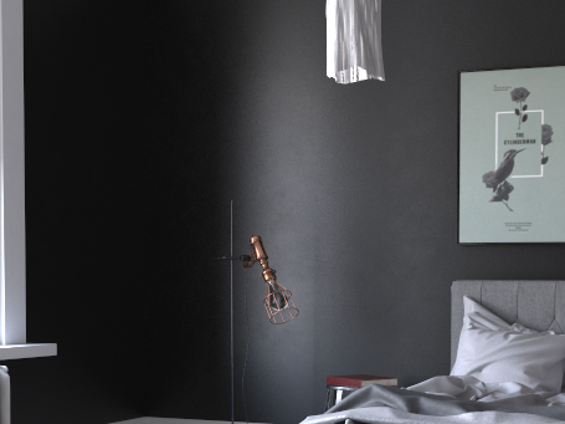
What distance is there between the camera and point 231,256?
274 inches

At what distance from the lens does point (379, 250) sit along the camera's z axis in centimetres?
711

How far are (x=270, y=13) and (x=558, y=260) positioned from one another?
2.57 meters

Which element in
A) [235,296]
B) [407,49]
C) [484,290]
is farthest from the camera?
[235,296]

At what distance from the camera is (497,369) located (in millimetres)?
5910

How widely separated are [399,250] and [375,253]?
165mm

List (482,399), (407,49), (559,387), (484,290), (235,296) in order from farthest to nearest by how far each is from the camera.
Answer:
(235,296), (407,49), (484,290), (559,387), (482,399)

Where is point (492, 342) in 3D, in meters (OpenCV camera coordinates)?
(1.17, 0.72, 6.06)

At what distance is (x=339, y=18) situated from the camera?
3.20 m

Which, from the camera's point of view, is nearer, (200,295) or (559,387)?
(559,387)

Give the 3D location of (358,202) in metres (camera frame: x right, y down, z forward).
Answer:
(0.49, -0.06, 7.20)

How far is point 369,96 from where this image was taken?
284 inches

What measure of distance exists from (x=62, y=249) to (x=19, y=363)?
2.63ft

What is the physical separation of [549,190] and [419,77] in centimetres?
114

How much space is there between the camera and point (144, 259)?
792 cm

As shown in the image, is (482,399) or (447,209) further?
(447,209)

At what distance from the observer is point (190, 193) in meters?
7.78

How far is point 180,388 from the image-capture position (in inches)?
304

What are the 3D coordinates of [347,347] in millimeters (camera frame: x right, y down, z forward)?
(418, 882, 7168)

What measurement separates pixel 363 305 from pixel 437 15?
6.20ft

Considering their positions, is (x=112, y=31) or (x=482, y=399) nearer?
(x=482, y=399)

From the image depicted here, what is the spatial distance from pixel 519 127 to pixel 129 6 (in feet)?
9.44

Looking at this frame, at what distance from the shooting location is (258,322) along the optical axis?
748 cm
